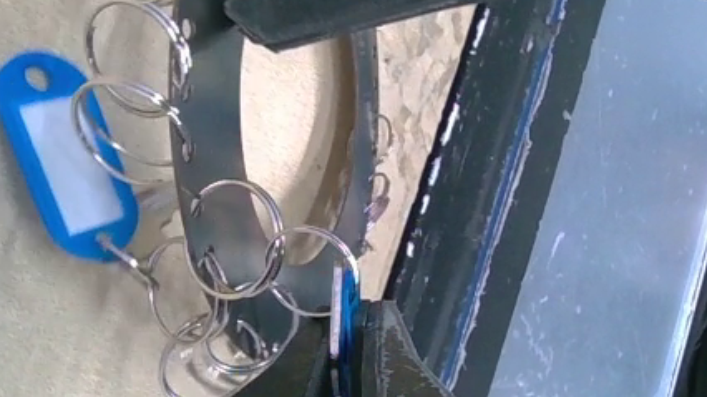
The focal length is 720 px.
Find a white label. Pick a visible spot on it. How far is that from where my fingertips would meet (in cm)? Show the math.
Where the fingertips would meet: at (357, 314), depth ~ 14.8 cm
White label: at (78, 181), depth ~ 16.8 cm
Ahead = object depth - fingertip depth = 16.8 - 14.8 = 2.0 cm
Right of the fingertips ~ -6.7 cm
Down from the fingertips ~ -2.8 cm
Straight-line distance = sqrt(ahead**2 + right**2 + down**2) = sqrt(2.0**2 + (-6.7)**2 + (-2.8)**2) = 7.5 cm
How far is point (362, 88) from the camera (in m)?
0.248
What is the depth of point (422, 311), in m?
0.317
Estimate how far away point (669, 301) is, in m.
0.681
